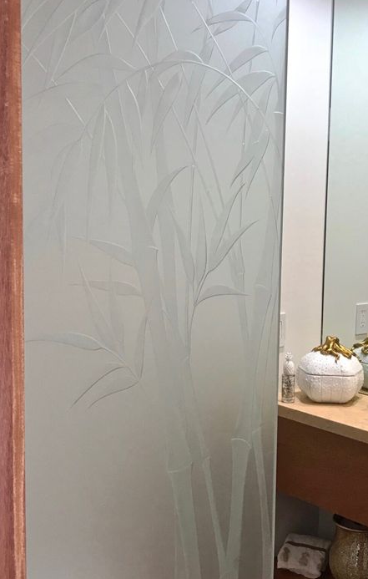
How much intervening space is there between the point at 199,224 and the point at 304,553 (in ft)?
6.35

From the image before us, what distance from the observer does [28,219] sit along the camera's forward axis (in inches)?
39.2

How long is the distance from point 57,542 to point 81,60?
650 millimetres

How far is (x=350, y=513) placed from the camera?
2459 mm

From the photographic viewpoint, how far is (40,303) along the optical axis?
3.34 ft

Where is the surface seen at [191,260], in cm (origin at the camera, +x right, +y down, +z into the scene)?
(1, -5, 120)

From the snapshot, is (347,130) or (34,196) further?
(347,130)

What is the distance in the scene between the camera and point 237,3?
122 centimetres

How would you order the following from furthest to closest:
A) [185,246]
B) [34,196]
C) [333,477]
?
[333,477] > [185,246] > [34,196]

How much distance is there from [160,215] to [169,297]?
5.0 inches

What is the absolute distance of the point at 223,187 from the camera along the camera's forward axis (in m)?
1.23

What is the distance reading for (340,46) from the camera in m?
2.78

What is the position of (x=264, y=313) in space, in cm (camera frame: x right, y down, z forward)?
(14, 4, 134)

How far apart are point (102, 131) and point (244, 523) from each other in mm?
709

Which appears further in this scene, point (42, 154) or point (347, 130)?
point (347, 130)

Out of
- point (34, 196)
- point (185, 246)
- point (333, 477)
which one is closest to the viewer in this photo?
point (34, 196)

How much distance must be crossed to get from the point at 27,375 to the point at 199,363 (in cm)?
31

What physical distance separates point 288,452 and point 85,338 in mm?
1705

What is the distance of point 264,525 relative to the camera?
1375 millimetres

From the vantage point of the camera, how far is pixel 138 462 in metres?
1.16

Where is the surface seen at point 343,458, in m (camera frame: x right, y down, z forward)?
(0.50, 0.53, 2.45)

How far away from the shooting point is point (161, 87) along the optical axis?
3.70 feet

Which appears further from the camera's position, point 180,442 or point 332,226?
point 332,226
